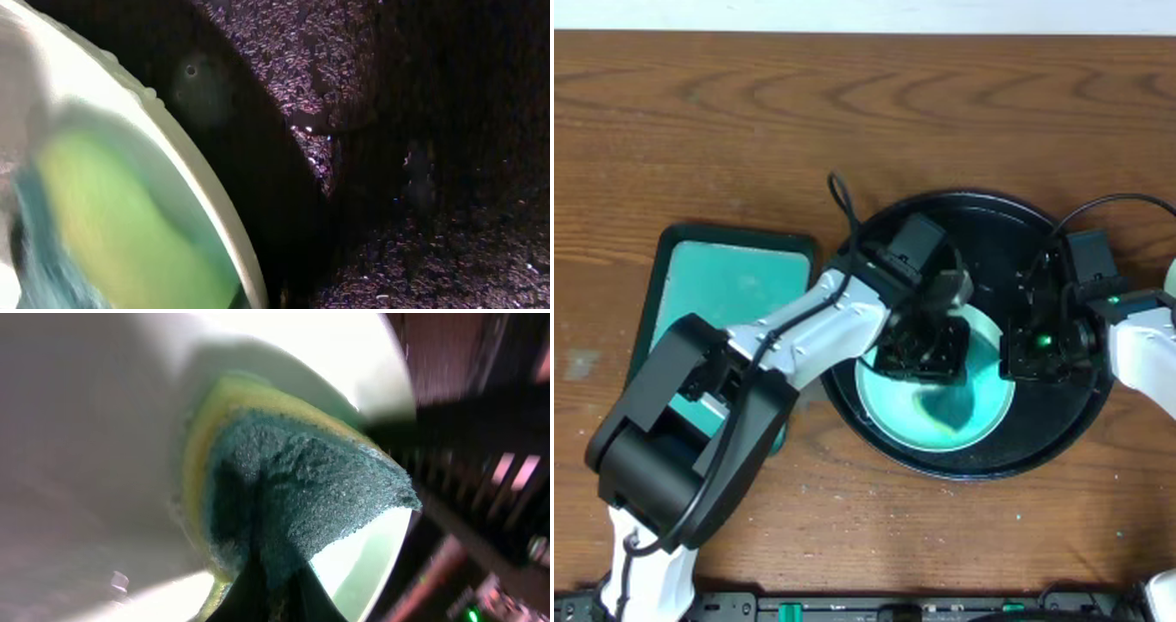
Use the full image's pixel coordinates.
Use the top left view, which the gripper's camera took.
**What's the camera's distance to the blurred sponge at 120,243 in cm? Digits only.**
11.1

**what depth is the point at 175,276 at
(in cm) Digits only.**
10.7

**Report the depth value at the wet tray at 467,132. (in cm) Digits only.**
7.5

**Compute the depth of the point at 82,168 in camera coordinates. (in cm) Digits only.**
10.8

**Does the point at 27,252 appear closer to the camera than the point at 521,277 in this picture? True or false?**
false

